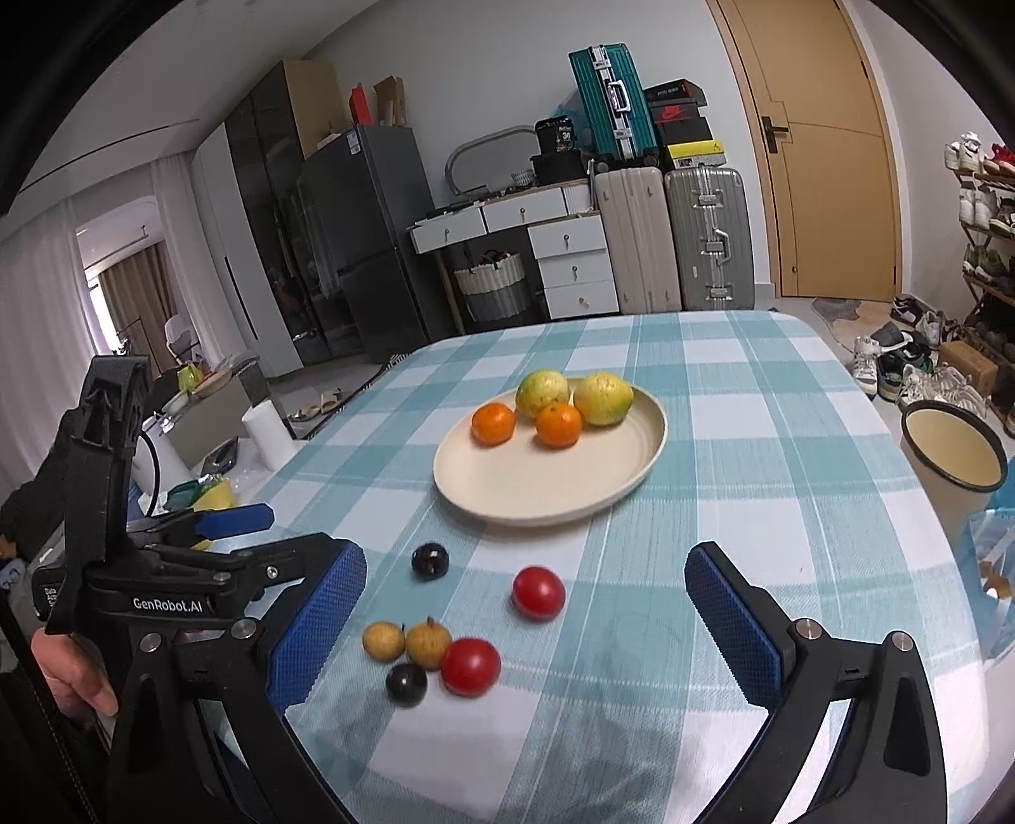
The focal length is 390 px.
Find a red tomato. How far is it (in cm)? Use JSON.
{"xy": [538, 593], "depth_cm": 20.4}
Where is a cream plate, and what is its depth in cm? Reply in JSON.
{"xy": [540, 489], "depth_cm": 31.1}
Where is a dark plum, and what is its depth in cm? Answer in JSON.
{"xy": [430, 560], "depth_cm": 25.2}
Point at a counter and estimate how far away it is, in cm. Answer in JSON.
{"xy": [793, 444], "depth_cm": 27.2}
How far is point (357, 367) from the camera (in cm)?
246.1
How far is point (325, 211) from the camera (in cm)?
185.8
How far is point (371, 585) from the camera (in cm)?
26.3
